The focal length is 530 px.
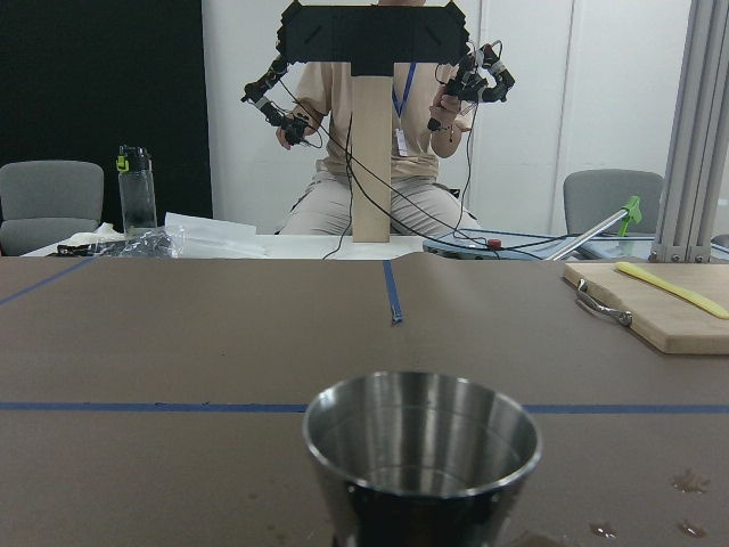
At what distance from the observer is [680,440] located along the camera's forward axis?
310 millimetres

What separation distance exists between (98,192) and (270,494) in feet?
7.76

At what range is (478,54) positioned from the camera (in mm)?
1287

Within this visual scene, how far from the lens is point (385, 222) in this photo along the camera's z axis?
4.322ft

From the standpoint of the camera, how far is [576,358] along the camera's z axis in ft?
1.38

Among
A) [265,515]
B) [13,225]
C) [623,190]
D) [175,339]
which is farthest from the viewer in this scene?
[13,225]

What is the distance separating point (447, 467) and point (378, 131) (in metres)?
1.15

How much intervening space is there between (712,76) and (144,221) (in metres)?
1.05

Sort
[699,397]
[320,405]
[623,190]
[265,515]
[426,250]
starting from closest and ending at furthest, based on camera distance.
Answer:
[320,405] → [265,515] → [699,397] → [426,250] → [623,190]

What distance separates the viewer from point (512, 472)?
0.594 feet

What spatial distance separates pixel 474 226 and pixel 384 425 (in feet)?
4.56

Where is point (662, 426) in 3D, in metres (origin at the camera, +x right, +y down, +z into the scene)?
(0.182, 0.092, 0.324)

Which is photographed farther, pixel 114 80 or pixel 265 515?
pixel 114 80

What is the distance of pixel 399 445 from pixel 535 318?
332mm

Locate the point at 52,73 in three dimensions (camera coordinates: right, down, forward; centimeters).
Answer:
(-134.7, -87.6, 227.5)

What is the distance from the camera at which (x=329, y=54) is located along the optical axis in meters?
1.22

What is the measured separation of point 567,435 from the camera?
0.31 metres

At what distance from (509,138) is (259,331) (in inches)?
92.79

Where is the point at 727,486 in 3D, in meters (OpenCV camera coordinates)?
(0.186, 0.107, 0.270)

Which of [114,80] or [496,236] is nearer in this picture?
[496,236]

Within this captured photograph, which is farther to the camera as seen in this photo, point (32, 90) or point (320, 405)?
point (32, 90)

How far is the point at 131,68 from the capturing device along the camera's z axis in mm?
2292

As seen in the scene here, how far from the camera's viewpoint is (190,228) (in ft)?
3.70
